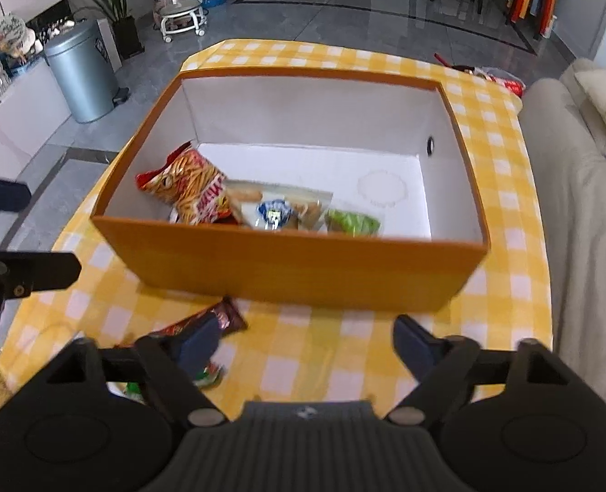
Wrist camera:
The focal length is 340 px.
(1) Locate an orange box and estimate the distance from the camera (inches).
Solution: (295, 269), 9.7 in
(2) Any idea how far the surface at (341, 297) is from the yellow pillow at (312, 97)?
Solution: no yellow pillow in this image
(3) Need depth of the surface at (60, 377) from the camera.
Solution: 2.4 in
